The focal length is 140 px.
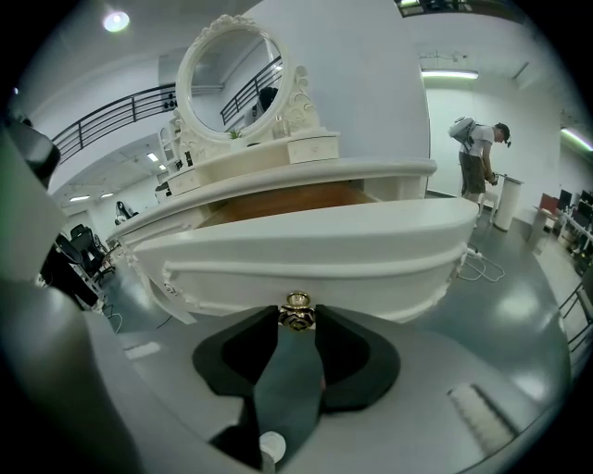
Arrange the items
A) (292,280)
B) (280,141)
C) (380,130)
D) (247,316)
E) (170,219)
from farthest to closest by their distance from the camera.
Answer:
(380,130) > (280,141) > (170,219) > (292,280) > (247,316)

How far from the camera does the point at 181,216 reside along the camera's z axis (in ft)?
0.865

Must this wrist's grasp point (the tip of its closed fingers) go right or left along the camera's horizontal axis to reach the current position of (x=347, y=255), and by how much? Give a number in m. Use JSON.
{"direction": "right", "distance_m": 0.042}

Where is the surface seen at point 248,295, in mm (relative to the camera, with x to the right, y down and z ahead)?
(-41, 51, 113)

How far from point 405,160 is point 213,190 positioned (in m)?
0.343

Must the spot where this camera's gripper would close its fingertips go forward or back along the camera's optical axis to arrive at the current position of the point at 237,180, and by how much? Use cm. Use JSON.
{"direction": "forward", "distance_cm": 10.9}

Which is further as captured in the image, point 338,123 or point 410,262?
point 338,123

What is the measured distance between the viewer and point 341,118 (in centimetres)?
51.1

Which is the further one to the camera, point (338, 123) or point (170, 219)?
point (338, 123)

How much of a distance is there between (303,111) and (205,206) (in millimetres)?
514

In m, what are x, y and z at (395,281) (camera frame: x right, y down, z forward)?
(0.078, 0.035, 0.094)

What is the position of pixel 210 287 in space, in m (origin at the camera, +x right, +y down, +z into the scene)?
(-0.081, 0.048, 0.117)

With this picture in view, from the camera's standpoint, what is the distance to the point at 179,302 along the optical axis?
0.437ft

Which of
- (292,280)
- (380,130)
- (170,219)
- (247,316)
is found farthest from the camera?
(380,130)

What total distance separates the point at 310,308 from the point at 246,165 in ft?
1.887

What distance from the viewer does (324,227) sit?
0.092m

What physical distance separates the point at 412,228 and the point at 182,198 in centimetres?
34.7

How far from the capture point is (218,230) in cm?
10.7

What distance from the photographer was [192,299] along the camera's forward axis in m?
0.128

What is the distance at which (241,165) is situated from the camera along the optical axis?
1.657ft

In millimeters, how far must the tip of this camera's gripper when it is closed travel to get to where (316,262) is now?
43

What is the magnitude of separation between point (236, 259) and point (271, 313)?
1.88 inches

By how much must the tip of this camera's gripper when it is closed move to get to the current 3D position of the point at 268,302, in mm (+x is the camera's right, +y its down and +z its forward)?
(-16, 2, 6)

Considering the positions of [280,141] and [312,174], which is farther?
[280,141]

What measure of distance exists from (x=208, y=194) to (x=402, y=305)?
1.043 feet

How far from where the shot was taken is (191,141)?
47.7cm

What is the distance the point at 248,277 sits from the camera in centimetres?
10.7
